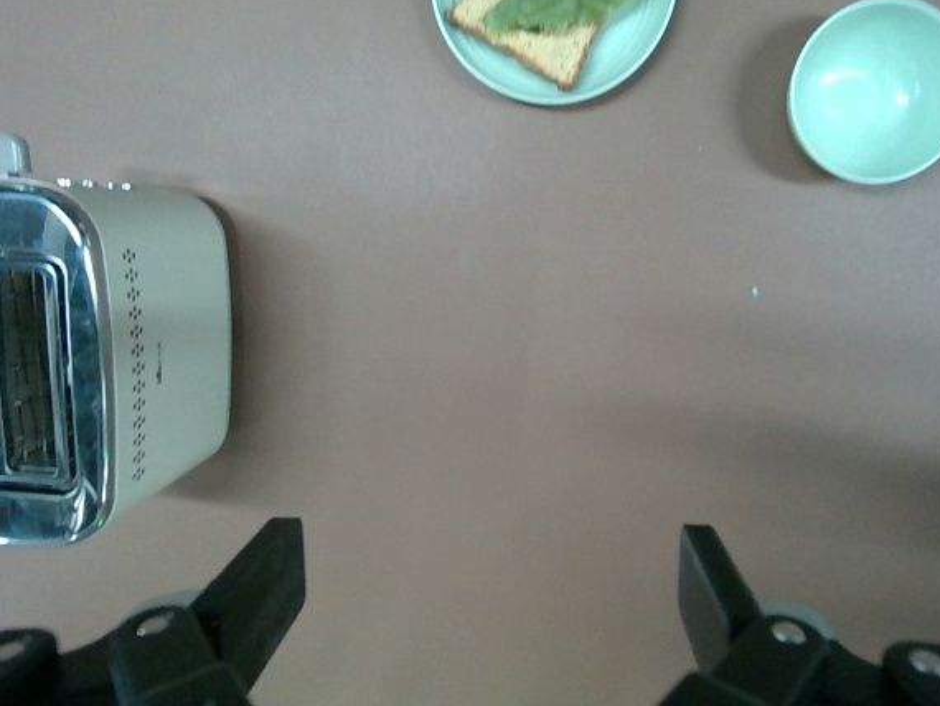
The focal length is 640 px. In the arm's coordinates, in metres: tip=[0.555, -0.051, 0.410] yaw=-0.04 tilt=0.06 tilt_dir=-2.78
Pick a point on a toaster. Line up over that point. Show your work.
Toaster: at (132, 353)
Where the gripper would land: (546, 335)
Offset right in the image ~ -0.285 m
Offset up in the image ~ 0.009 m (measured in the arm's xy plane; from this camera angle, the point appears below the landing spot)
Image right, in the arm's axes = (cos(yaw), sin(yaw)) = (cos(-0.04), sin(-0.04)) = (0.999, -0.040)
Image up, in the arm's axes = (-sin(yaw), cos(yaw)) = (0.040, 0.999)
Move = offset right * image right + offset up * image up = -0.285 * (0.999, -0.040) + 0.009 * (0.040, 0.999) = (-0.284, 0.020) m
New position = tip + move = (0.555, -0.051) + (-0.284, 0.020) = (0.271, -0.031) m
Distance to move = sqrt((-0.284)**2 + 0.020**2) = 0.285 m
Lined up already (within 0.02 m)? 0.285 >= 0.02, so no
